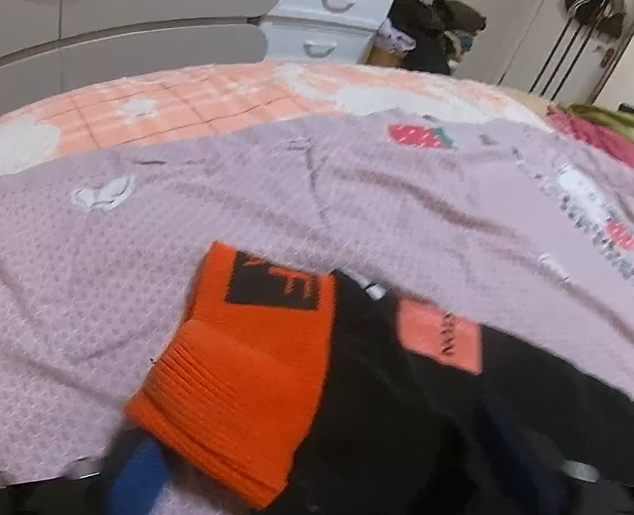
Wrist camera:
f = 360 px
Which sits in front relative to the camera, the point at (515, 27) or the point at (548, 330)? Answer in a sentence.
The point at (548, 330) is closest.
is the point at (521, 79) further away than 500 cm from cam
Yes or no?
No
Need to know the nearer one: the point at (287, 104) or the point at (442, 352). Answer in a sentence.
I'd say the point at (442, 352).
